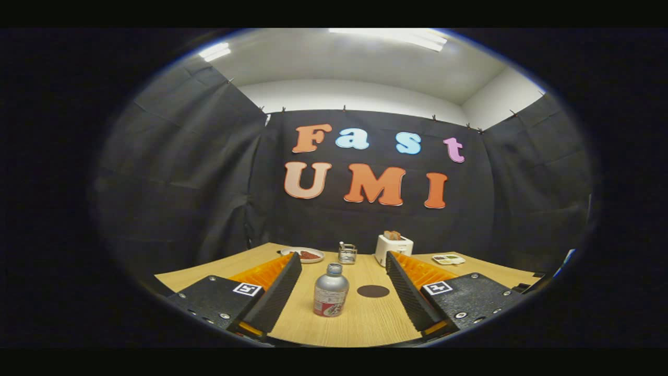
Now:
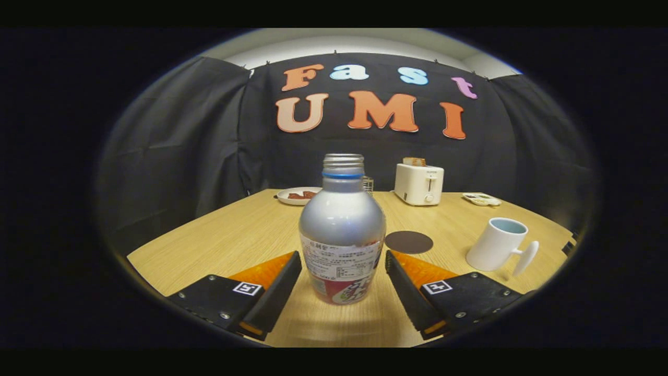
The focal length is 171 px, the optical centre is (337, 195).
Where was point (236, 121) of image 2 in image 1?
[248, 175]
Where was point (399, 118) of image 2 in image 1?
[388, 193]
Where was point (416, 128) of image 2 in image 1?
[401, 202]
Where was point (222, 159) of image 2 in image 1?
[231, 208]
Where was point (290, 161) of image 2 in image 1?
[290, 221]
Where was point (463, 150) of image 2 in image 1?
[440, 218]
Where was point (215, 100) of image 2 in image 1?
[233, 151]
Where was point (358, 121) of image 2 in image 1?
[352, 195]
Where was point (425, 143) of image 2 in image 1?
[407, 215]
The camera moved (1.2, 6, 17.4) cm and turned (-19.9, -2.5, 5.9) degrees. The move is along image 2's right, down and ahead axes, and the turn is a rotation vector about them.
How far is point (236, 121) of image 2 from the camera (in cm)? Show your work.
Same point in image 1: (248, 175)
Lens distortion: too large to triangulate
Depth ≈ 81.4 cm
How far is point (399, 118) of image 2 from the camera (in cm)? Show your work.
Same point in image 1: (388, 193)
Lens distortion: too large to triangulate
Depth ≈ 75.0 cm
